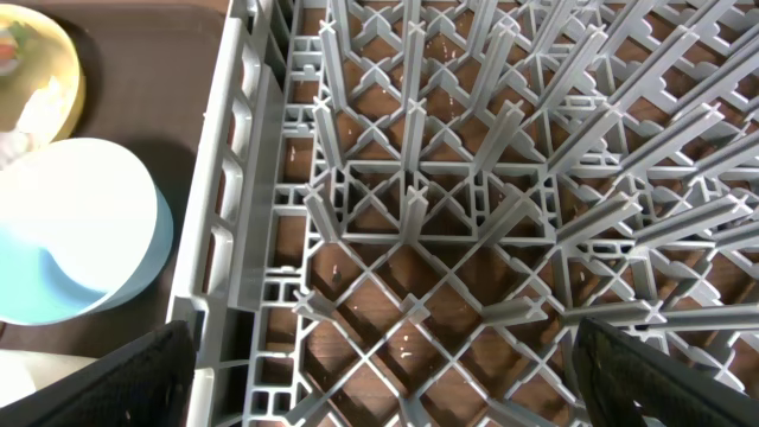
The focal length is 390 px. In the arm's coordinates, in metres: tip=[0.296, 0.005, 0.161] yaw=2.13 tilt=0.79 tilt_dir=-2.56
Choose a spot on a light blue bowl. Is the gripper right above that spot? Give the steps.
Light blue bowl: at (43, 298)
Going straight down, the gripper lands at: (382, 355)
Error right in the picture ≈ -0.225 m
Error up in the picture ≈ 0.033 m
Picture right, in the arm's axes = (cos(yaw), sin(yaw)) = (cos(2.13), sin(2.13)) = (-0.531, 0.848)
Picture up, in the arm's axes = (-sin(yaw), cos(yaw)) = (-0.848, -0.531)
Move = error right × picture right + error up × picture up = -0.225 × (-0.531, 0.848) + 0.033 × (-0.848, -0.531) = (0.091, -0.208) m
Goal = tip + move = (0.296, 0.005) + (0.091, -0.208) = (0.387, -0.203) m
Length of the move = √(0.091² + (-0.208)²) = 0.227 m
Lined up (within 0.02 m)? 0.227 ≥ 0.02, so no
